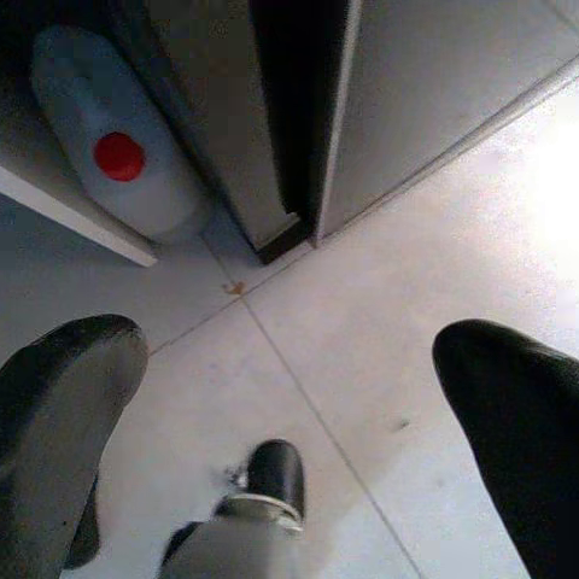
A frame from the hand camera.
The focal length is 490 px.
Q: Let's figure out how wide the red cap is.
A: 4.6cm
Q: How far is the red cap from where the picture was taken?
A: 44.9cm
